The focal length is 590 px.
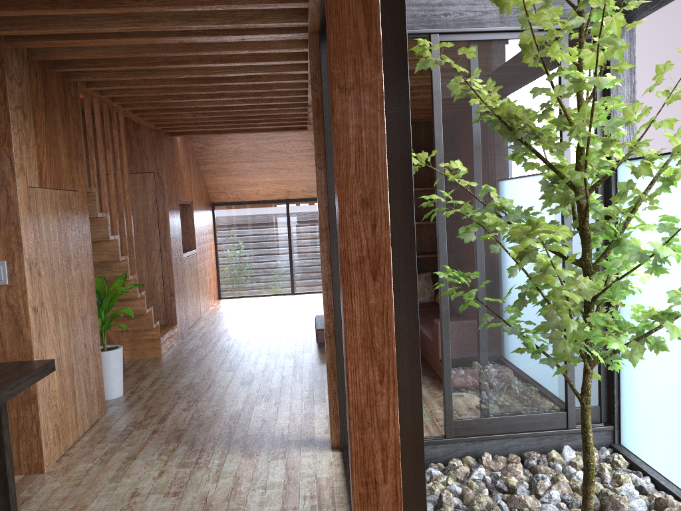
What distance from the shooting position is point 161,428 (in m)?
3.80

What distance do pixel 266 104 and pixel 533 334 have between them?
3.51 metres

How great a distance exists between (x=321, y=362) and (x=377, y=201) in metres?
4.25

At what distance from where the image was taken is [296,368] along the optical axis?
5107 millimetres

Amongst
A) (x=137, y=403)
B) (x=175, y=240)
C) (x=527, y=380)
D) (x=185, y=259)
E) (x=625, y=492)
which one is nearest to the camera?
(x=625, y=492)

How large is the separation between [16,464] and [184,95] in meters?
2.93

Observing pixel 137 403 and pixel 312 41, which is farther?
pixel 137 403

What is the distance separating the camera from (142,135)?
6.34 metres

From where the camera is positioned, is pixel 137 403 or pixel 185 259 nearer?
pixel 137 403

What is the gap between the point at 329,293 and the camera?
129 inches

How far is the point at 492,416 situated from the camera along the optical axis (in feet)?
11.2

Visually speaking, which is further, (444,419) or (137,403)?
(137,403)

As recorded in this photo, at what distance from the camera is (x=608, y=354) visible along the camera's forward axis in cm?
233

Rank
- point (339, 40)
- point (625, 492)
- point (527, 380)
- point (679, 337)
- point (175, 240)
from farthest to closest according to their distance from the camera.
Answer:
point (175, 240) > point (527, 380) > point (625, 492) > point (679, 337) > point (339, 40)

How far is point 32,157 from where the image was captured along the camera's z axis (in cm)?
327

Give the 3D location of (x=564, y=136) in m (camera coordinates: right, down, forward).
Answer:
(1.20, -0.69, 3.30)

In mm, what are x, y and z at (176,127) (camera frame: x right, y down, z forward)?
(-1882, -1424, 6390)

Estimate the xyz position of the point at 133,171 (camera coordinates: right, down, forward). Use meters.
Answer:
(-2.34, -0.94, 6.37)

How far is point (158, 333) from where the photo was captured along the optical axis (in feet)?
18.9

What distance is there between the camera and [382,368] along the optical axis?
118 cm

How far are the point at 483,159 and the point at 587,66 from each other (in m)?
1.34

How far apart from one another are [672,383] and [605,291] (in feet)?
2.79

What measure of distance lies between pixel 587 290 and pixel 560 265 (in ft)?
4.51
